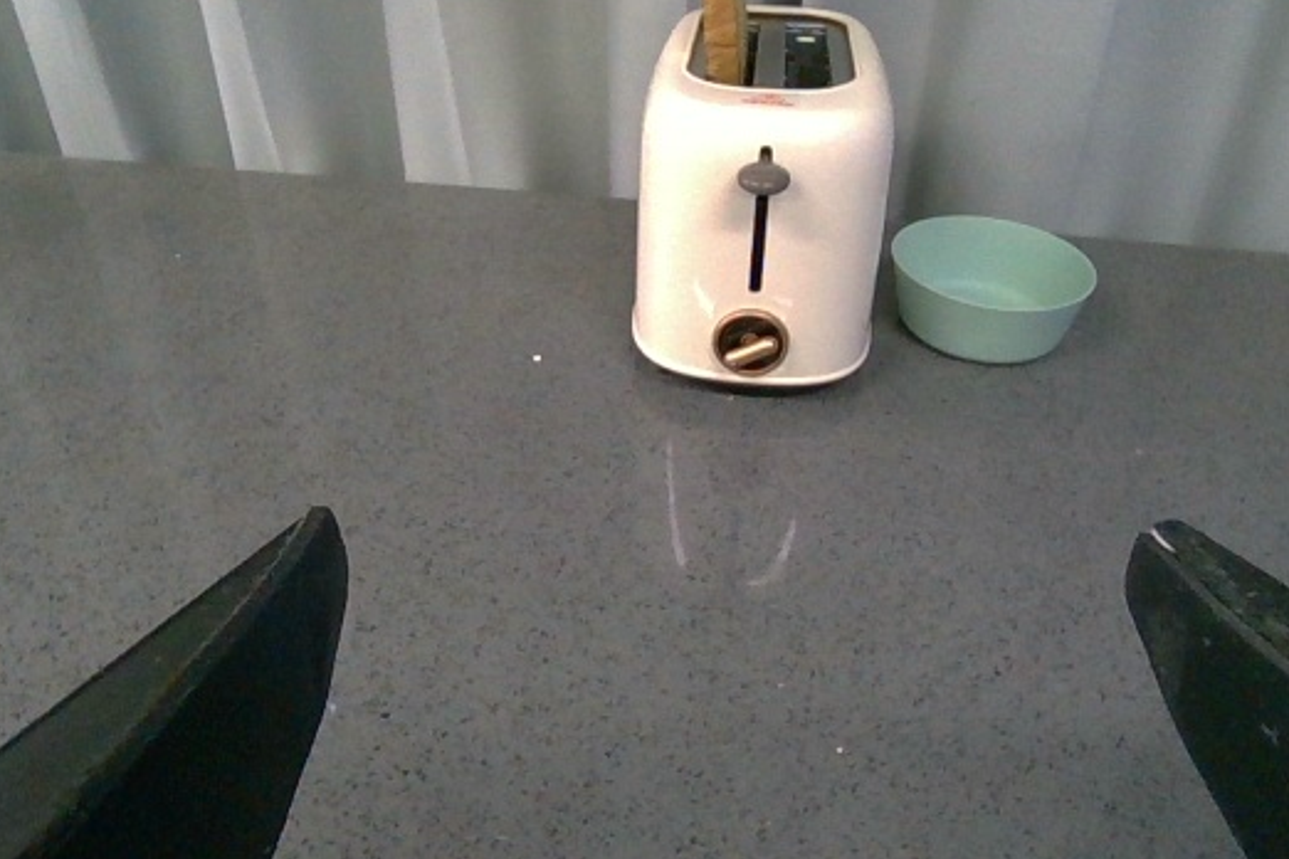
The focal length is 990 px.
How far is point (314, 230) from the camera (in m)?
0.731
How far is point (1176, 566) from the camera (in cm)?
9.2
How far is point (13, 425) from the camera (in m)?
0.522
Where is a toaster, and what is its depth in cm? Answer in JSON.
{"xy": [766, 174], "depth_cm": 44.6}
